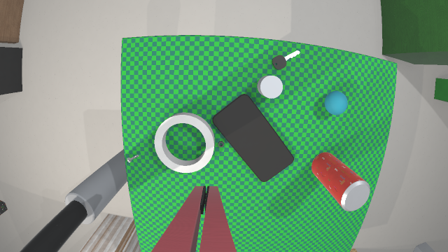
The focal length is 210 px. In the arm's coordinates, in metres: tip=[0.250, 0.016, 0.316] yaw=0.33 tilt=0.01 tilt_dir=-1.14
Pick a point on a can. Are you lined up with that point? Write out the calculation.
Can: at (341, 181)
Where the gripper would land: (218, 113)
Error right in the image ≈ 0.184 m
Error up in the image ≈ -0.082 m
Image right, in the arm's axes = (cos(yaw), sin(yaw)) = (cos(0.33), sin(0.33)) = (0.946, 0.324)
Image up, in the arm's axes = (-sin(yaw), cos(yaw)) = (-0.324, 0.946)
Move = error right · image right + error up · image up = 0.184 · (0.946, 0.324) + (-0.082) · (-0.324, 0.946) = (0.201, -0.018) m
New position = tip + move = (0.250, 0.016) + (0.201, -0.018) = (0.451, -0.002) m
Length of the move = √(0.201² + (-0.018)²) = 0.202 m
Lined up (within 0.02 m)? 0.202 ≥ 0.02, so no
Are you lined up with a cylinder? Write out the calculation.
Cylinder: at (270, 86)
Where the gripper would land: (218, 113)
Error right in the image ≈ 0.082 m
Error up in the image ≈ 0.048 m
Image right, in the arm's axes = (cos(yaw), sin(yaw)) = (cos(0.33), sin(0.33)) = (0.946, 0.324)
Image up, in the arm's axes = (-sin(yaw), cos(yaw)) = (-0.324, 0.946)
Move = error right · image right + error up · image up = 0.082 · (0.946, 0.324) + 0.048 · (-0.324, 0.946) = (0.062, 0.072) m
New position = tip + move = (0.250, 0.016) + (0.062, 0.072) = (0.312, 0.088) m
Length of the move = √(0.062² + 0.072²) = 0.095 m
Lined up (within 0.02 m)? 0.095 ≥ 0.02, so no
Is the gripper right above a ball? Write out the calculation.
Ball: at (336, 103)
Where the gripper would land: (218, 113)
Error right in the image ≈ 0.196 m
Error up in the image ≈ 0.026 m
Image right, in the arm's axes = (cos(yaw), sin(yaw)) = (cos(0.33), sin(0.33)) = (0.946, 0.324)
Image up, in the arm's axes = (-sin(yaw), cos(yaw)) = (-0.324, 0.946)
Move = error right · image right + error up · image up = 0.196 · (0.946, 0.324) + 0.026 · (-0.324, 0.946) = (0.177, 0.088) m
New position = tip + move = (0.250, 0.016) + (0.177, 0.088) = (0.427, 0.104) m
Length of the move = √(0.177² + 0.088²) = 0.198 m
Lined up (within 0.02 m)? 0.198 ≥ 0.02, so no
